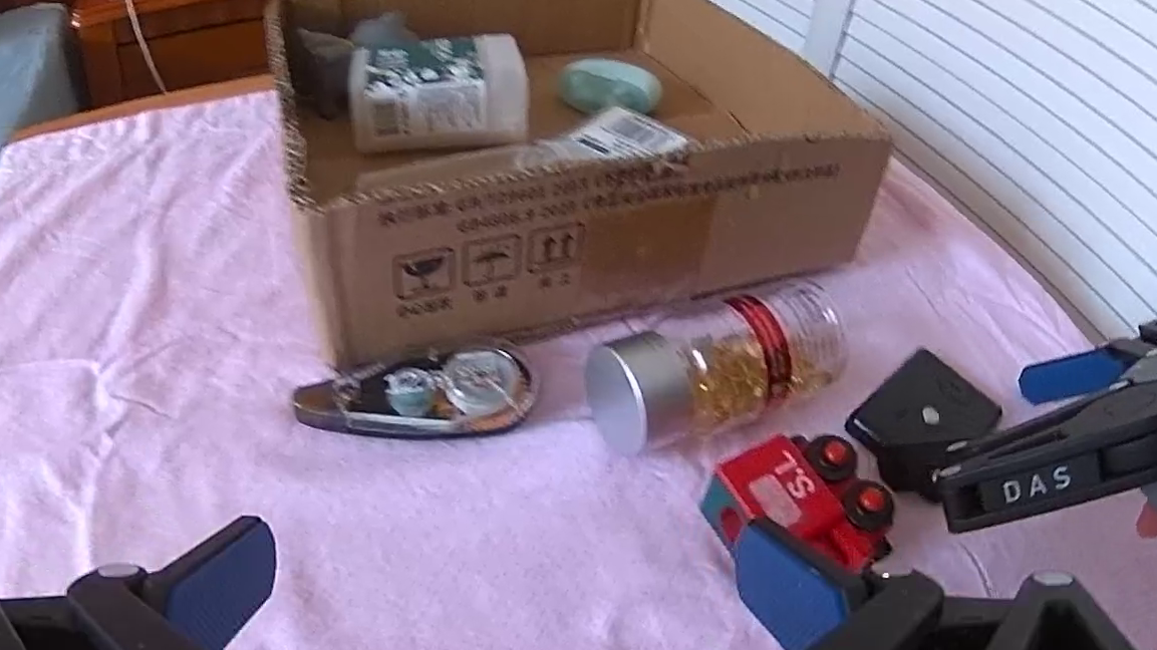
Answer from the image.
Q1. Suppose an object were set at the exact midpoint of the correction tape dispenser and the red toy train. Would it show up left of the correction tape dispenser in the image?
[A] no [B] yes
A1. A

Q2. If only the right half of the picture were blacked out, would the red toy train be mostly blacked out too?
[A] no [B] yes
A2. B

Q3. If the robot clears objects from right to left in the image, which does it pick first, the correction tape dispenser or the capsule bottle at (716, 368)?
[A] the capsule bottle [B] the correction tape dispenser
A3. A

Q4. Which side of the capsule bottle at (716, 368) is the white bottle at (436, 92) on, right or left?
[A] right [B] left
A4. B

